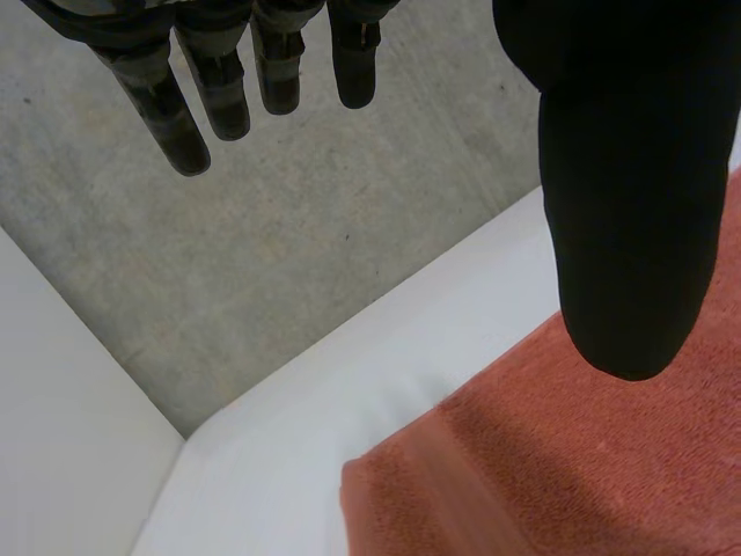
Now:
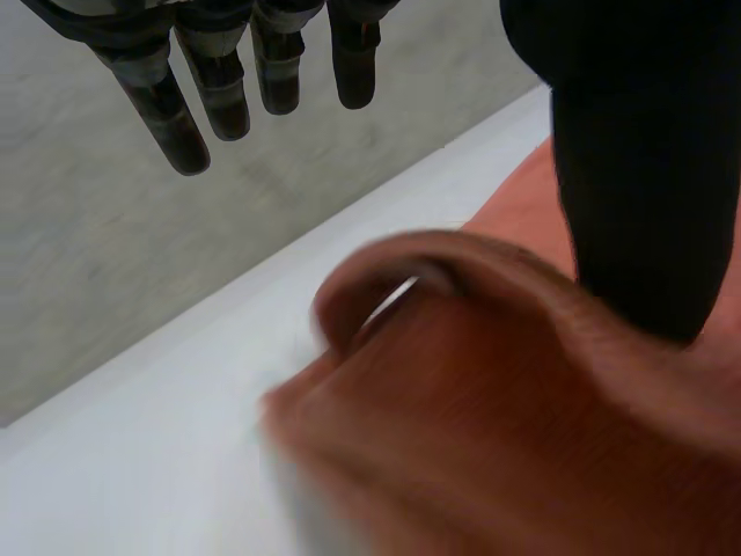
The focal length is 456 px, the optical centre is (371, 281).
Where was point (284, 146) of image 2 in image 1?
[504, 113]
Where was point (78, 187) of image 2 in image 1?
[336, 164]
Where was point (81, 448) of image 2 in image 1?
[383, 372]
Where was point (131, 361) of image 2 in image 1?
[385, 311]
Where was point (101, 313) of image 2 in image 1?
[353, 271]
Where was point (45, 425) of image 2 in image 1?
[329, 359]
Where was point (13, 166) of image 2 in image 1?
[291, 150]
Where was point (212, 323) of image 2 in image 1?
[459, 277]
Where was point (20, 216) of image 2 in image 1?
[296, 191]
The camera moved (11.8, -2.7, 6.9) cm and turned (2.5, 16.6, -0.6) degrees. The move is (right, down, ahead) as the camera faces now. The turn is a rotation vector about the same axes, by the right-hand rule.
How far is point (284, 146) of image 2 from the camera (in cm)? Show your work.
In image 1: (504, 113)
Lens distortion: small
Without the rotation = (504, 113) rotated by (-2.5, -16.6, 0.6) degrees = (369, 142)
Disparity in x = 369 − 284 = 85 px
Pixels from centre = 369 − 371 = -2 px
Depth = (focal length × move right − pixels from centre × move ahead) / disparity = (456 × 11.8 − (-2) × 6.9) / 85 = (5380.8 − (-13.8)) / 85 = 5394.6 / 85 = 63.5 cm
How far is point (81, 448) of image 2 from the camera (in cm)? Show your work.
In image 1: (383, 372)
Lens distortion: small
Without the rotation = (383, 372) rotated by (-2.5, -16.6, 0.6) degrees = (246, 396)
Disparity in x = 246 − 81 = 165 px
Pixels from centre = 246 − 371 = -125 px
Depth = (focal length × move right − pixels from centre × move ahead) / disparity = (456 × 11.8 − (-125) × 6.9) / 165 = (5380.8 − (-862.5)) / 165 = 6243.3 / 165 = 37.8 cm
